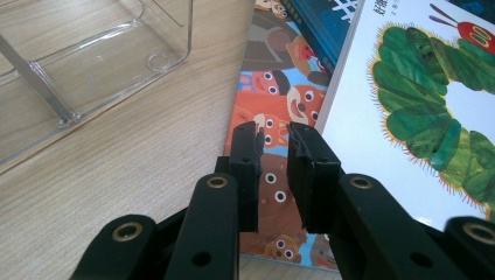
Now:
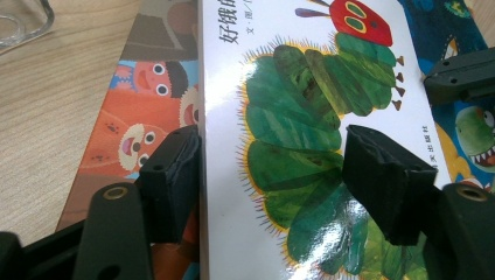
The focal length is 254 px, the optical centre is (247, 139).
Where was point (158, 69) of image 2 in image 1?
[267, 76]
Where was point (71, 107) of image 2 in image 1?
[203, 111]
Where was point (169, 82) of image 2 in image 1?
[277, 84]
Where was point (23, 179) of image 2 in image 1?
[179, 161]
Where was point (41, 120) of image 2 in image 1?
[186, 120]
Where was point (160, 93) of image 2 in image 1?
[271, 92]
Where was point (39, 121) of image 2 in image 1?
[184, 121]
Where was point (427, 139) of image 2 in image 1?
out of view
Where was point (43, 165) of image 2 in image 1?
[190, 151]
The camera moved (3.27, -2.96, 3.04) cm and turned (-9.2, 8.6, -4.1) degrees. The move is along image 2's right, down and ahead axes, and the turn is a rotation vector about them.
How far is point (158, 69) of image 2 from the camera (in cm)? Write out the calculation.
Same point in image 1: (267, 76)
Lens distortion: small
Without the rotation = (267, 76) rotated by (9.2, -8.6, 4.1) degrees = (235, 31)
Parallax in x = 235 - 158 = 77 px
Pixels from centre = 235 - 247 = -12 px
Depth = (focal length * move right - pixels from centre * move ahead) / parallax = (254 * 3.27 - (-12) * 3.04) / 77 = (830.58 - (-36.48)) / 77 = 867.06 / 77 = 11.3 cm
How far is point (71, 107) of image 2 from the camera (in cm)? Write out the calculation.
Same point in image 1: (203, 111)
Lens distortion: small
Without the rotation = (203, 111) rotated by (9.2, -8.6, 4.1) degrees = (164, 62)
Parallax in x = 164 - 71 = 93 px
Pixels from centre = 164 - 247 = -83 px
Depth = (focal length * move right - pixels from centre * move ahead) / parallax = (254 * 3.27 - (-83) * 3.04) / 93 = (830.58 - (-252.32)) / 93 = 1082.9 / 93 = 11.6 cm
